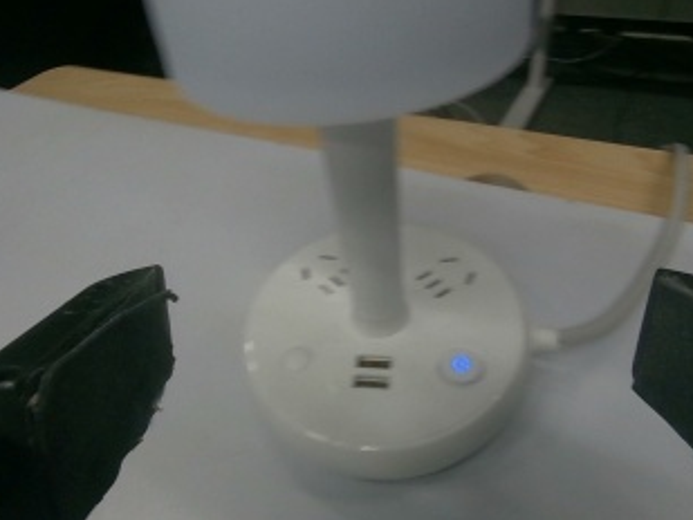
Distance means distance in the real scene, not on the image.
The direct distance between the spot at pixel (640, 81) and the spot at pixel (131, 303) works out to 77.9 inches.
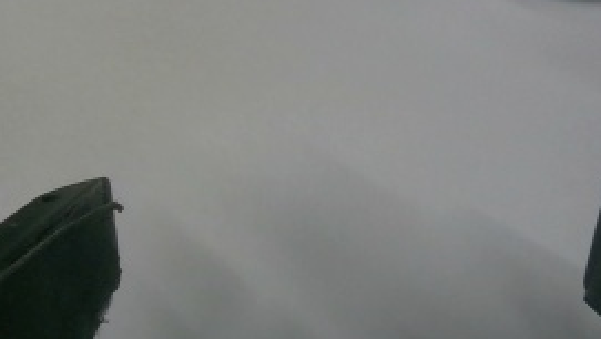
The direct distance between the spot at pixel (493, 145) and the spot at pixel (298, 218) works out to 2.9 inches.
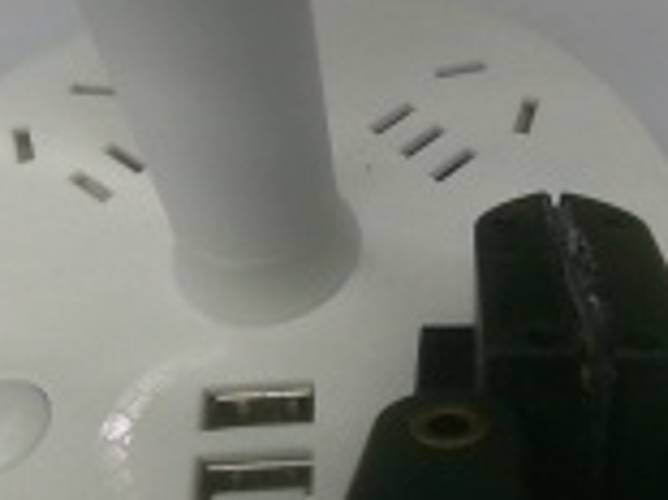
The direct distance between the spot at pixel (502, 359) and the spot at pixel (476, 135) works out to 2.6 inches.
